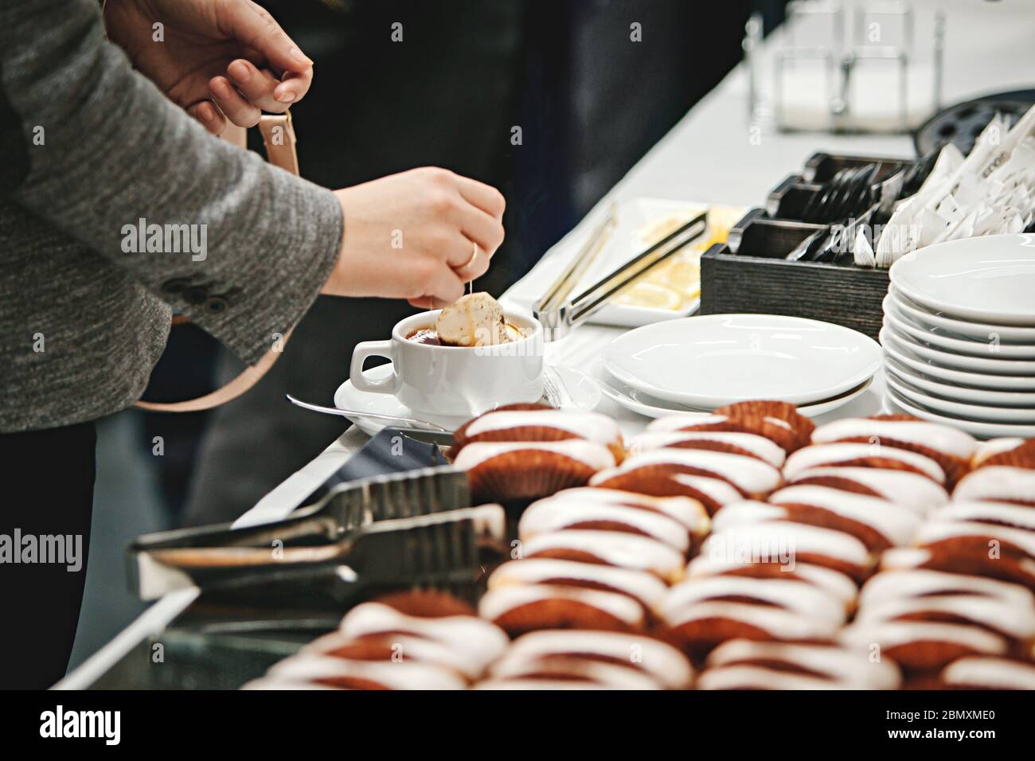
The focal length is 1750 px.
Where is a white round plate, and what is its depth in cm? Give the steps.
Pixel: (673, 409)
Opposite edges: (604, 395), (863, 392)
Size in the image = sqrt((863 - 604)**2 + (395 - 392)**2) = 259 px
Real size ~ 16.0 cm
Depth = focal length * real size / size in the image = 1750 * 16.0 / 259 = 108.1 cm
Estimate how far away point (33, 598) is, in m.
1.057
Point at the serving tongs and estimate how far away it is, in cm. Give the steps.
Pixel: (331, 541)
Opposite edges: (130, 572), (502, 513)
Size in the image = sqrt((502 - 130)**2 + (572 - 513)**2) = 377 px
Real size ~ 18.2 cm
Depth = focal length * real size / size in the image = 1750 * 18.2 / 377 = 84.5 cm
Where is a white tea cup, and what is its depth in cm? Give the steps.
Pixel: (455, 372)
Opposite edges: (349, 372), (541, 372)
Size in the image = 541 - 349 = 192 px
Real size ~ 11.4 cm
Depth = focal length * real size / size in the image = 1750 * 11.4 / 192 = 103.9 cm
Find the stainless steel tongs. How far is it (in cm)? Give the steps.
Pixel: (611, 284)
Opposite edges: (537, 319), (704, 211)
Size in the image = sqrt((704 - 537)**2 + (319 - 211)**2) = 199 px
Real size ~ 14.1 cm
Depth = focal length * real size / size in the image = 1750 * 14.1 / 199 = 124.0 cm
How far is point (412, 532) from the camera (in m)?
0.845
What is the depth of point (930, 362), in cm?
102.2
